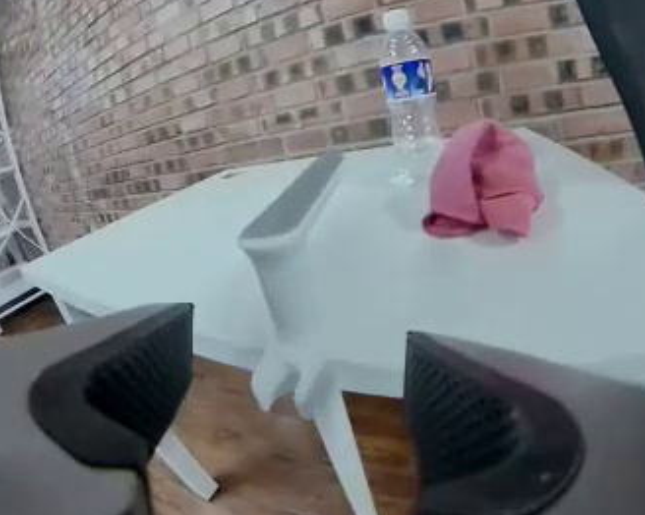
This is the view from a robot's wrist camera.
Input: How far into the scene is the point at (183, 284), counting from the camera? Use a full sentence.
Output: Relative to the camera, the point at (183, 284) sits at a depth of 10.4 in.
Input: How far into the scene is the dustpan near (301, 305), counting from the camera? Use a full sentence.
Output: Relative to the camera, the dustpan near (301, 305) sits at a depth of 4.7 in.
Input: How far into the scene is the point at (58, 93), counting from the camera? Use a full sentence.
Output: Relative to the camera, the point at (58, 93) sits at a depth of 36.0 in.
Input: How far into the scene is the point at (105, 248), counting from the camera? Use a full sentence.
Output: Relative to the camera, the point at (105, 248) sits at a depth of 15.1 in.
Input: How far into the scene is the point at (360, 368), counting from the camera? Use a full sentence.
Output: Relative to the camera, the point at (360, 368) sits at a depth of 6.4 in.
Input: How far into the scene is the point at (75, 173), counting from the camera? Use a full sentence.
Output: Relative to the camera, the point at (75, 173) sits at a depth of 44.1 in.
